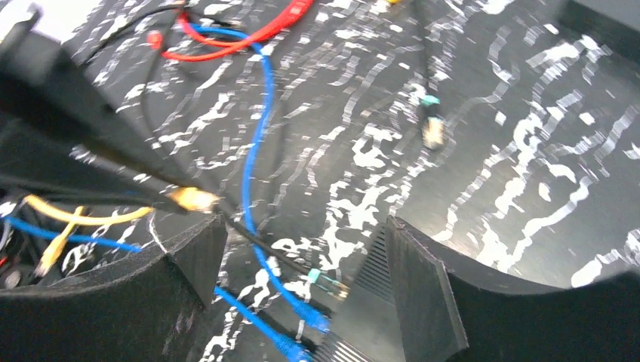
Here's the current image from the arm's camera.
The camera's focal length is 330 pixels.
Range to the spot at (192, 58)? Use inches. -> 15.4 in
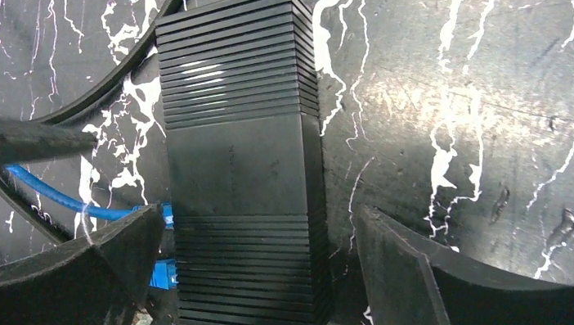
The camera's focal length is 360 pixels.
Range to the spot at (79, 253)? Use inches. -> 3.5 in
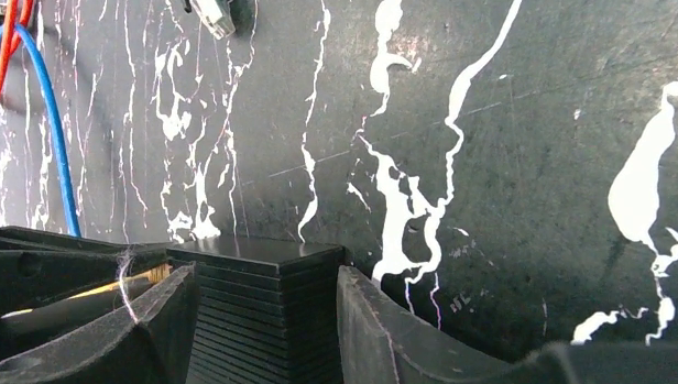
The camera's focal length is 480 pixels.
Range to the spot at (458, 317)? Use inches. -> 5.1 in
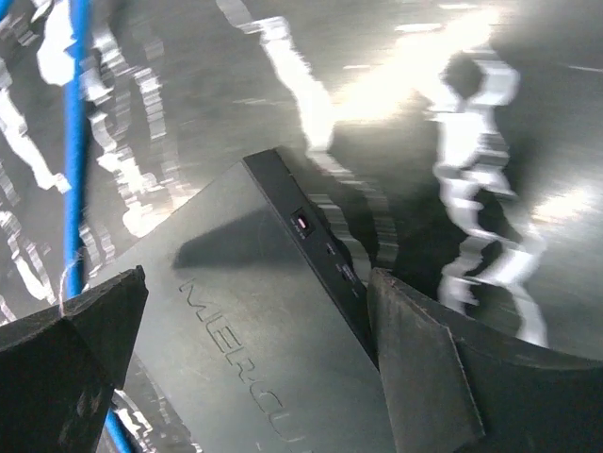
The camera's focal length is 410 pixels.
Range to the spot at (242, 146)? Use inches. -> 6.2 in
